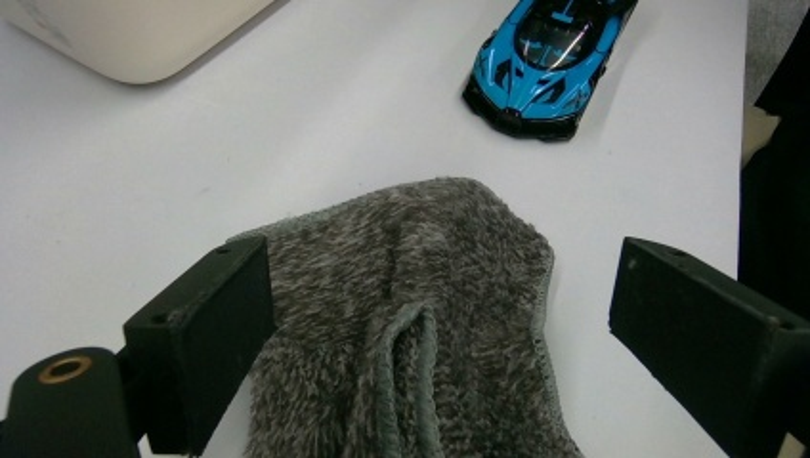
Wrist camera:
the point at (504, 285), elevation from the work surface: 2.1 centimeters
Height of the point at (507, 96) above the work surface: 1.7 centimeters
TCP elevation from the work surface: 7.5 centimeters
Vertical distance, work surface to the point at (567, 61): 2.3 centimeters
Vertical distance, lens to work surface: 17.7 centimeters
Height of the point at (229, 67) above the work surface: 0.0 centimeters
